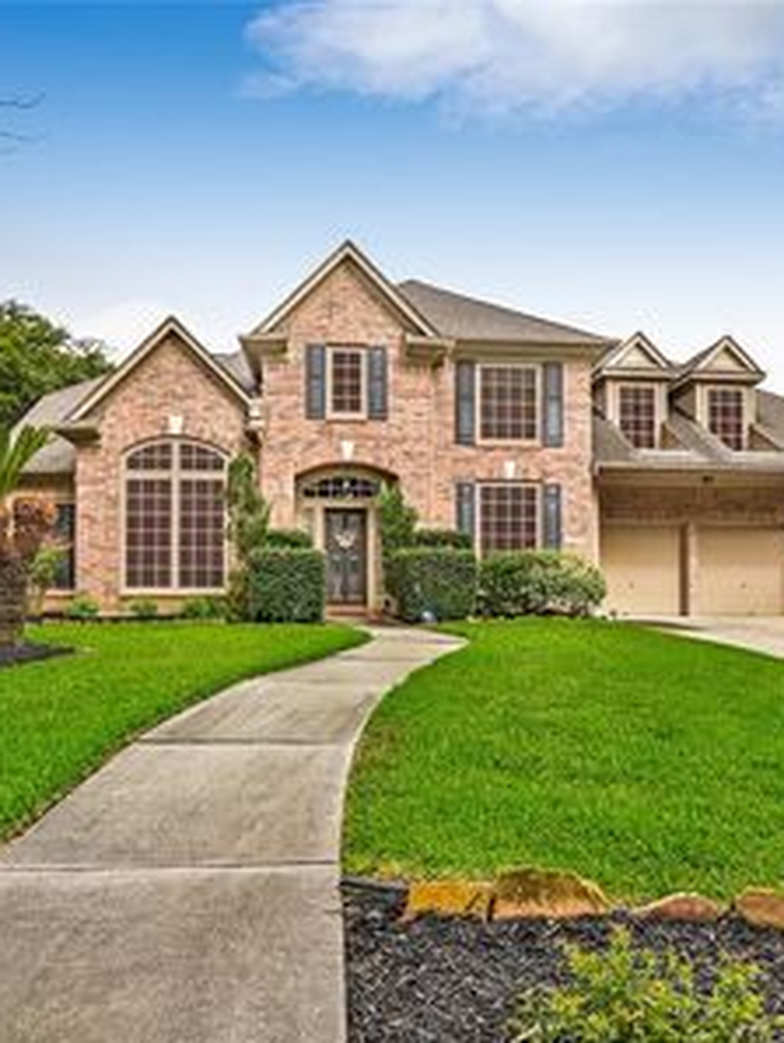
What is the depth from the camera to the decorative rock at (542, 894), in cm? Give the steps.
Opposite edges: (490, 905), (611, 902)
Physical size across the view ≈ 41.0 cm
Size in pixels = √((611 - 490)² + (905 - 902)²) = 121 px
Focal length ≈ 870 px
Depth = focal length × physical size / size in pixels = 870 × 41.0 / 121 = 294.8 cm
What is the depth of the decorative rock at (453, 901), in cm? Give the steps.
Opposite edges: (405, 898), (491, 898)
Physical size across the view ≈ 29.4 cm
Size in pixels = 491 - 405 = 86 px
Depth = focal length × physical size / size in pixels = 870 × 29.4 / 86 = 297.4 cm
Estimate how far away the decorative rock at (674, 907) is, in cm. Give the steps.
Opposite edges: (632, 912), (726, 912)
Physical size across the view ≈ 31.5 cm
Size in pixels = 726 - 632 = 94 px
Depth = focal length × physical size / size in pixels = 870 × 31.5 / 94 = 291.5 cm
